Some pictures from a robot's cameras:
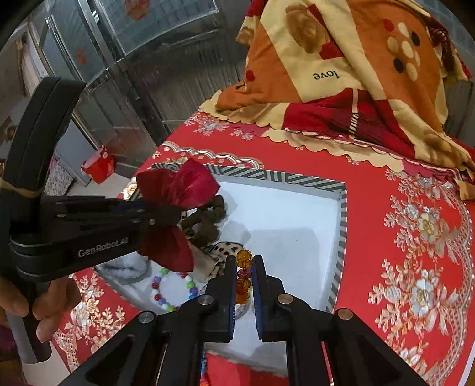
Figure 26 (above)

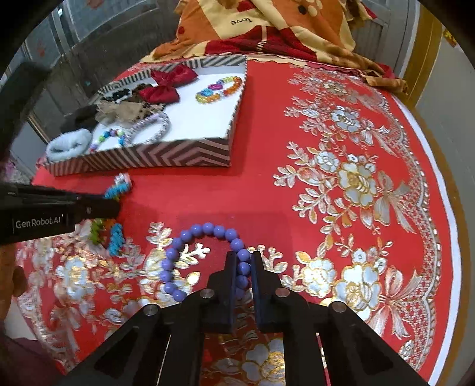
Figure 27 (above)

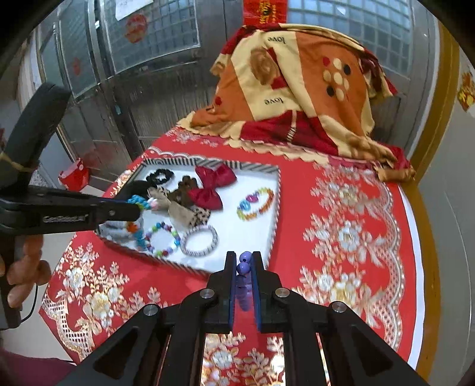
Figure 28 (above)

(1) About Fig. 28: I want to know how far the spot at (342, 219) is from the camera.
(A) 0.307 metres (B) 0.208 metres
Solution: A
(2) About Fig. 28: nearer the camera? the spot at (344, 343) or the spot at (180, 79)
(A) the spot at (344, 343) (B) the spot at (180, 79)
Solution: A
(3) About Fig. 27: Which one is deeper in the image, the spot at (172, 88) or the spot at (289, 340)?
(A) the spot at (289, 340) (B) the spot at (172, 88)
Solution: B
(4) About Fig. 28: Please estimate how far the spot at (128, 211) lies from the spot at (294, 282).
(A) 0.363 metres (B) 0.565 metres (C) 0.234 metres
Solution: C
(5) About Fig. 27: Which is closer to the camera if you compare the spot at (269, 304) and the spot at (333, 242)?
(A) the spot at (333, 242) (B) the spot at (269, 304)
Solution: B
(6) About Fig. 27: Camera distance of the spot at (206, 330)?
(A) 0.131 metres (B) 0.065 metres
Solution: B
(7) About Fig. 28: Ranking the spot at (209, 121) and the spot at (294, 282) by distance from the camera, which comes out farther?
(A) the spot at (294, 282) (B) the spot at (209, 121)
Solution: B
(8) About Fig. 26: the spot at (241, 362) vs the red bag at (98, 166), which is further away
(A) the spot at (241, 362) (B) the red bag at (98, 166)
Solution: B
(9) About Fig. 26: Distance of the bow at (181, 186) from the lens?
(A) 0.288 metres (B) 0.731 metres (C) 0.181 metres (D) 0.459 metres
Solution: C
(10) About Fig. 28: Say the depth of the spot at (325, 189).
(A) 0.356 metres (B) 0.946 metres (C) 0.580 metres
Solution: A
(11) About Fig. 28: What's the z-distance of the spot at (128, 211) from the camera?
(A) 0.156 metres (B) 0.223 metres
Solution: A
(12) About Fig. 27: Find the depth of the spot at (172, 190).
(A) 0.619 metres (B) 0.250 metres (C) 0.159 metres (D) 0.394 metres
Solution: C
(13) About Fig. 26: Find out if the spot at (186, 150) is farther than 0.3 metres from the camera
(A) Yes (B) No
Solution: A
